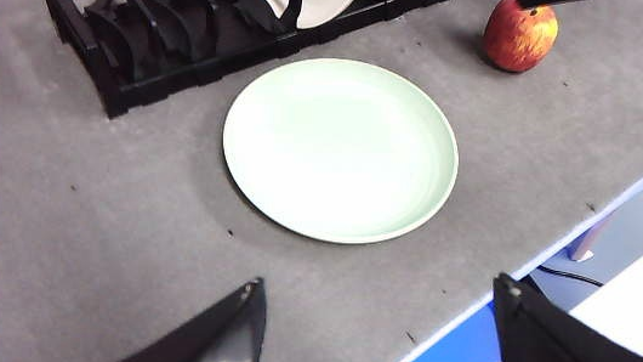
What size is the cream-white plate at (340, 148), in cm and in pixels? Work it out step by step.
True size: about 20.0 cm
Edge pixels: (223, 151), (456, 151)
Apparent size = 456 - 223 = 233 px
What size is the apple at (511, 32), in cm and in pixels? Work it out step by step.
True size: about 6.9 cm
Edge pixels: (488, 24), (551, 46)
Apparent size = sqrt((551 - 488)^2 + (46 - 24)^2) = 67 px
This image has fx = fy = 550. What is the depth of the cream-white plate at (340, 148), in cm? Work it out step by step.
Distance from the camera = focal length * true size / apparent size = 550 * 20.0 / 233 = 47.2 cm
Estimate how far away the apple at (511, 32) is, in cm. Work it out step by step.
Distance from the camera = focal length * true size / apparent size = 550 * 6.9 / 67 = 56.6 cm
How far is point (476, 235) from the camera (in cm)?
47.0
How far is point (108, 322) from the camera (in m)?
0.37
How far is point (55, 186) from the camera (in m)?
0.43
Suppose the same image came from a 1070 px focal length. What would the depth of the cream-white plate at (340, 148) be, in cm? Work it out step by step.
Distance from the camera = focal length * true size / apparent size = 1070 * 20.0 / 233 = 91.8 cm
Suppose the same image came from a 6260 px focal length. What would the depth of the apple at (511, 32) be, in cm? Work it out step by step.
Distance from the camera = focal length * true size / apparent size = 6260 * 6.9 / 67 = 644.7 cm
